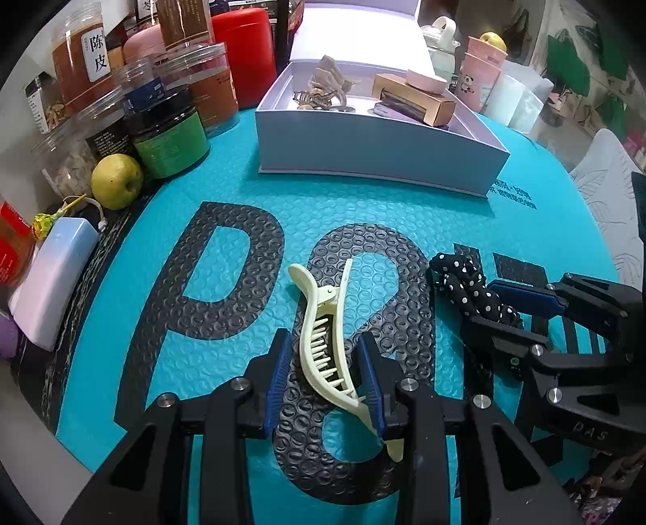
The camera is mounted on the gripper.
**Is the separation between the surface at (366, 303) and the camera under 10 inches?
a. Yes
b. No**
a

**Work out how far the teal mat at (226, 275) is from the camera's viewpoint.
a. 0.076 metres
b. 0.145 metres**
b

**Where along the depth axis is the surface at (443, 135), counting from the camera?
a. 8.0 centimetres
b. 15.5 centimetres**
b

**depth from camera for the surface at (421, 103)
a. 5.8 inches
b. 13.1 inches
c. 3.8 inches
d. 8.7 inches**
d

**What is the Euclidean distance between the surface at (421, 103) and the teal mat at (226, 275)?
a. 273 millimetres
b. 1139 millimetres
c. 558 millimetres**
a

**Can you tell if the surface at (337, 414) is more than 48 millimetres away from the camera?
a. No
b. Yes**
b

